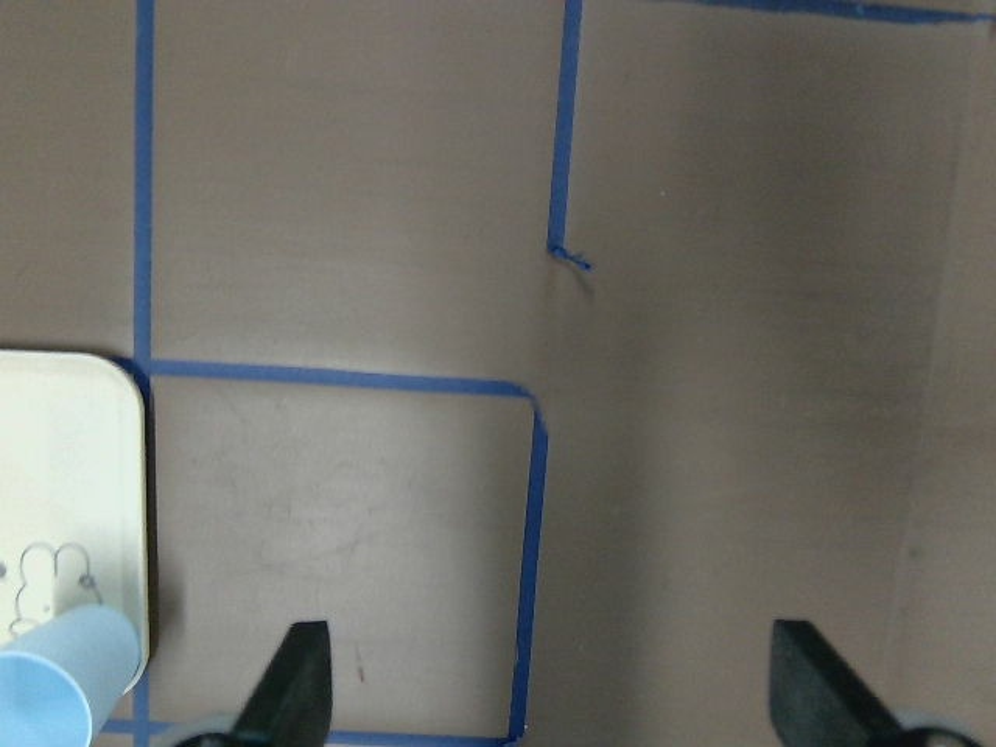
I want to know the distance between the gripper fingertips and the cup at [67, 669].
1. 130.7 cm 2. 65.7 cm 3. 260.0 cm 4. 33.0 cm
4
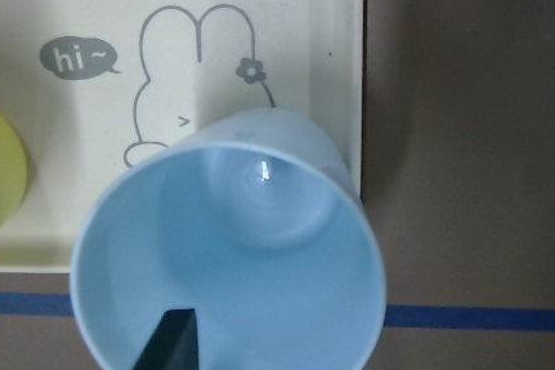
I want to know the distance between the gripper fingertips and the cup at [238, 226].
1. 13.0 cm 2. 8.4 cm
2
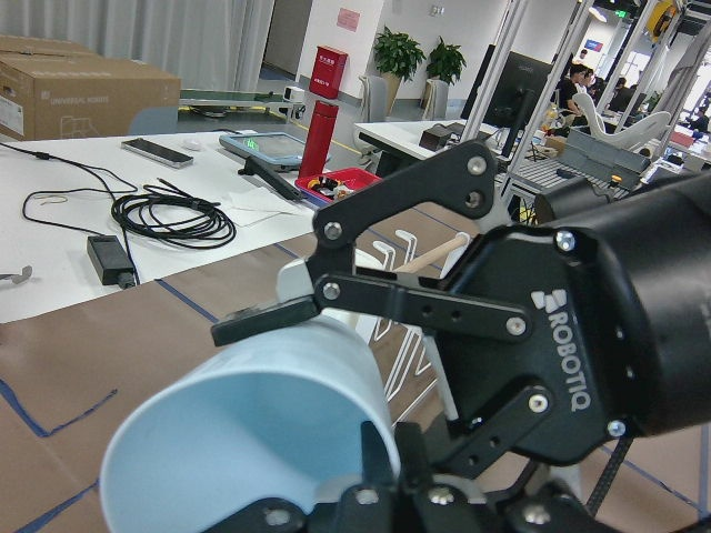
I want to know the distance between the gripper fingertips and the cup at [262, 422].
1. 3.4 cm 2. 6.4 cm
2
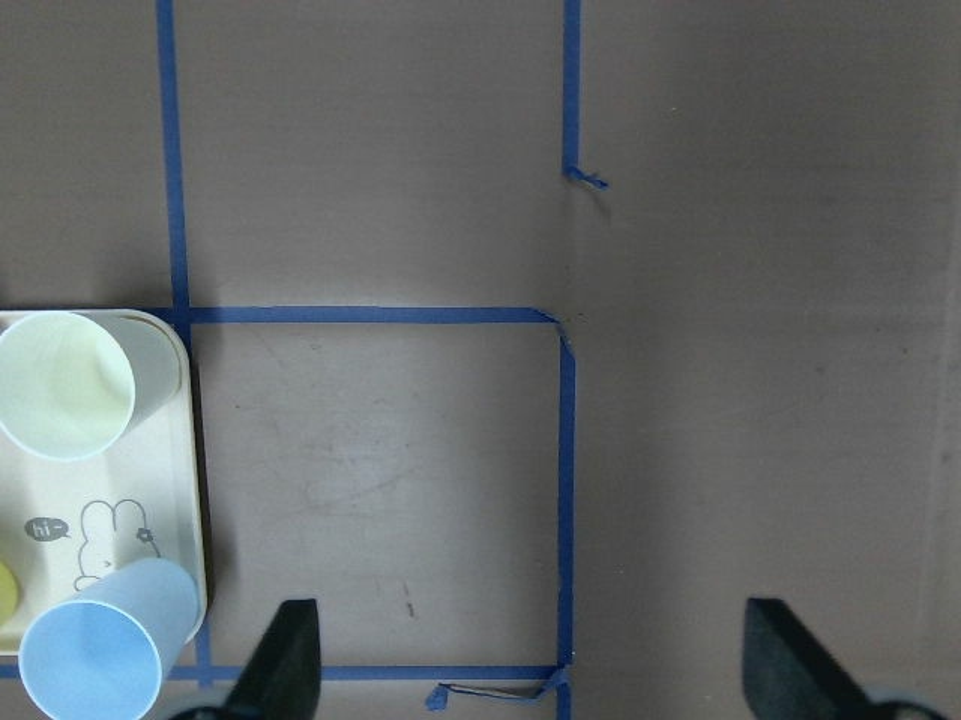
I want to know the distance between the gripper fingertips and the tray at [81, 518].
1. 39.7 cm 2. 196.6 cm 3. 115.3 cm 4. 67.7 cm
1
